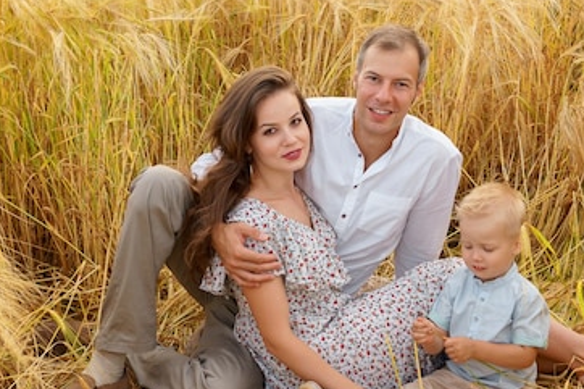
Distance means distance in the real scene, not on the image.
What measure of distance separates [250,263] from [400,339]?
40 cm

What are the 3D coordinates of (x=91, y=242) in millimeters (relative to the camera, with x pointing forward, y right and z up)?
(3348, -558, -134)

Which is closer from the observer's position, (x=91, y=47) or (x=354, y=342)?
(x=354, y=342)

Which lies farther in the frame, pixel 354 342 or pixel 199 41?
pixel 199 41

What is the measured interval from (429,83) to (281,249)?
3.41ft

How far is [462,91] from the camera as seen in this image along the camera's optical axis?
11.4ft

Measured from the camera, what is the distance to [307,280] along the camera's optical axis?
2.81m

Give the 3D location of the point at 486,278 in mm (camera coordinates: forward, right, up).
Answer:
(2718, 443, -191)

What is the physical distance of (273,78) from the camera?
2772 mm

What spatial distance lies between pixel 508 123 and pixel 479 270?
1.04 m

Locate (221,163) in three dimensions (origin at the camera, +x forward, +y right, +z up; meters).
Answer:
(2.84, -0.17, 0.07)

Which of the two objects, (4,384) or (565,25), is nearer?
(4,384)

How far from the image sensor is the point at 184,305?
338 centimetres

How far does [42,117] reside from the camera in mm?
3311

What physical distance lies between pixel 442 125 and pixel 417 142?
65 cm

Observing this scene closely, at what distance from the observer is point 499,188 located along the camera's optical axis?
2648mm

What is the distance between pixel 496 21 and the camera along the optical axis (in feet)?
11.6

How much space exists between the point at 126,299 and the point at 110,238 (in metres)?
0.47

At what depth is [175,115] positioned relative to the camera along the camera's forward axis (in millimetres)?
3545

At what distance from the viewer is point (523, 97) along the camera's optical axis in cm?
356

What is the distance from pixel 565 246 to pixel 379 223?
2.63 ft
